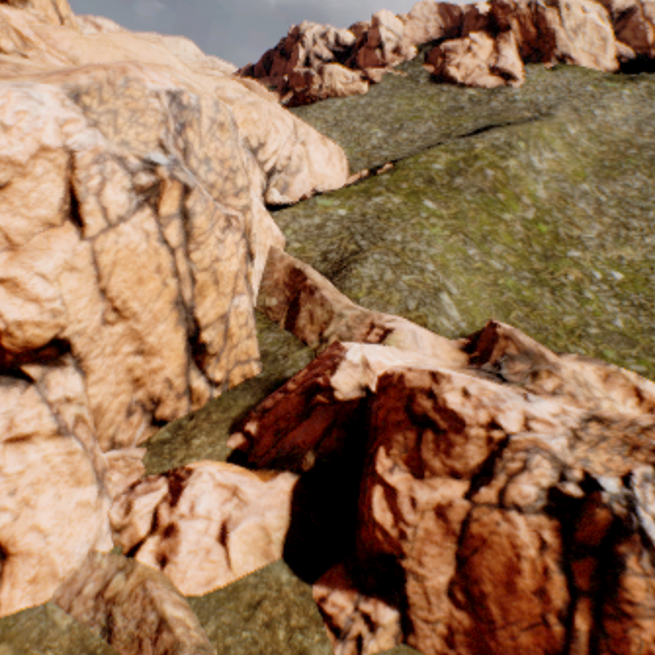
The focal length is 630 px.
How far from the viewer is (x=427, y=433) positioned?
23.0m

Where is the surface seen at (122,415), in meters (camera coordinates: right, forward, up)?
(-8.62, 26.02, -3.54)

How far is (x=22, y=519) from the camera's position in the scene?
20.5 metres

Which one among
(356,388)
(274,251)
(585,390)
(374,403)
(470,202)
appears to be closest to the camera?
(374,403)

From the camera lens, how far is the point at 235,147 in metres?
30.2

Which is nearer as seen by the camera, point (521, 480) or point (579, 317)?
point (521, 480)

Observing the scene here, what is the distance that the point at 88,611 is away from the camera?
19.8 meters

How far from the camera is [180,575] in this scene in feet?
69.8

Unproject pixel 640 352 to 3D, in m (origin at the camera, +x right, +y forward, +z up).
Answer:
(18.53, 39.69, -1.22)

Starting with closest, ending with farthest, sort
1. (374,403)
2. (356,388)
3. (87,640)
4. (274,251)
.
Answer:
(87,640) → (374,403) → (356,388) → (274,251)

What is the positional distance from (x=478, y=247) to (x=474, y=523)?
2961 centimetres

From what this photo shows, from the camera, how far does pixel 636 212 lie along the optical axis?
56647 millimetres

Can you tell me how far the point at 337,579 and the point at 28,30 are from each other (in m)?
35.5

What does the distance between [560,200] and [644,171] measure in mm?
14541

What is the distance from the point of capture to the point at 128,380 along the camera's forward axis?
25.7 metres

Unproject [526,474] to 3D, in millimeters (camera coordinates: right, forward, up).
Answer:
(6101, 20822, -4404)

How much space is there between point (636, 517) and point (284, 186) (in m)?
37.0

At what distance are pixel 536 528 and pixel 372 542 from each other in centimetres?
502

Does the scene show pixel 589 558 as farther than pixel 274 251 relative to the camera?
No

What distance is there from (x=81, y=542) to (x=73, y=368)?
5.91 meters

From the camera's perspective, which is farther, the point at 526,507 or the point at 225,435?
the point at 225,435

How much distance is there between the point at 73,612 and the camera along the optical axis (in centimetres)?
1984

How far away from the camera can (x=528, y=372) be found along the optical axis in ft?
103
